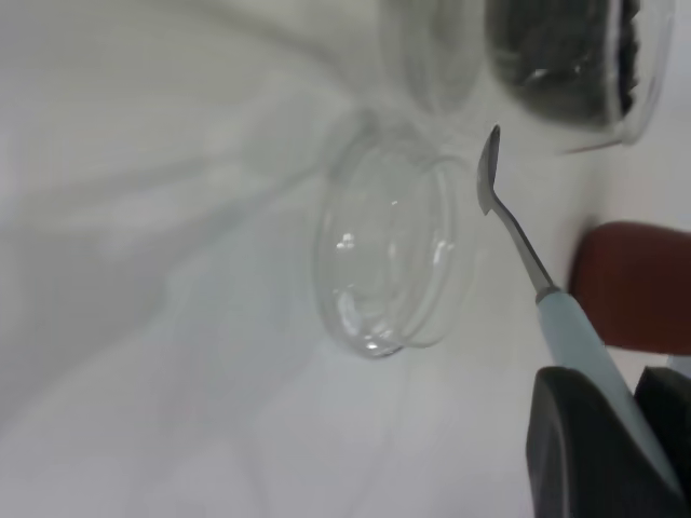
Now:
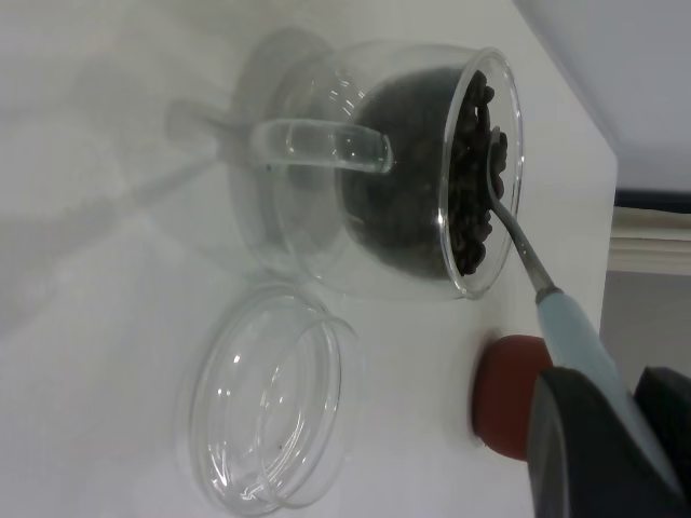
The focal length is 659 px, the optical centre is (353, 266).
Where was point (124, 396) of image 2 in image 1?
[256, 221]
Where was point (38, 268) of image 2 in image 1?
[177, 72]
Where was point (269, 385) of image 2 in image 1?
[383, 235]
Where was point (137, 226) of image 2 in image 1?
[265, 43]
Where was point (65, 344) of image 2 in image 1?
[203, 157]
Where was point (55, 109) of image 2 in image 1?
out of view
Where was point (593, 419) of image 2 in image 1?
on the gripper
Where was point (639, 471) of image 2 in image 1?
on the gripper
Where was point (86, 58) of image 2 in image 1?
out of view
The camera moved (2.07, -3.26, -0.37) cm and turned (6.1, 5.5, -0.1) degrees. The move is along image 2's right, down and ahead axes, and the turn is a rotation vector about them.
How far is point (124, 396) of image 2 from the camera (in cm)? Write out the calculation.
In image 1: (256, 221)
Lens distortion: small
Without the rotation = (256, 221) rotated by (-6.1, -5.5, 0.1) degrees = (190, 291)
Shift in y = 291 - 396 = -105 px
Pixels from centre = 291 - 266 = 25 px
Depth = (focal length × move down - pixels from centre × move ahead) / shift = (659 × (-3.26) - 25 × (-0.37)) / (-105) = (-2148.34 - (-9.25)) / (-105) = -2139.09 / (-105) = 20.4 cm
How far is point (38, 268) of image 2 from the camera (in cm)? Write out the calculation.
In image 1: (177, 72)
Lens distortion: small
Without the rotation = (177, 72) rotated by (-6.1, -5.5, 0.1) degrees = (113, 141)
Shift in y = 141 - 268 = -127 px
Pixels from centre = 141 - 266 = -125 px
Depth = (focal length × move down - pixels from centre × move ahead) / shift = (659 × (-3.26) - (-125) × (-0.37)) / (-127) = (-2148.34 - 46.25) / (-127) = -2194.59 / (-127) = 17.3 cm
